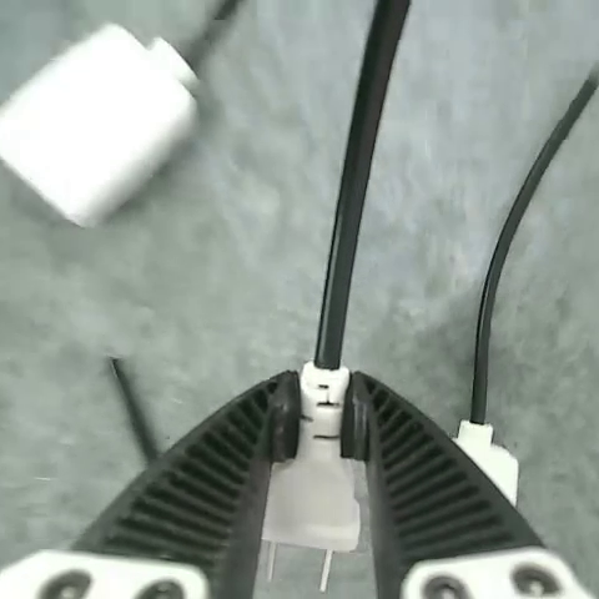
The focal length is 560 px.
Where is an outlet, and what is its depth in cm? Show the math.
Position in the image: (89, 119)
Endpoints: (28, 185), (173, 48)
Size in pixels = √((173 - 28)² + (185 - 48)²) = 199 px
Real size ≈ 6.3 cm
Distance from the camera = focal length · real size / size in pixels = 560 · 6.3 / 199 = 17.7 cm
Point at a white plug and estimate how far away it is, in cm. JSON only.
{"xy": [313, 501], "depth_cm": 12.6}
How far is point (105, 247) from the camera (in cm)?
18.6
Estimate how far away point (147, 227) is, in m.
0.19
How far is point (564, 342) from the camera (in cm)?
22.2
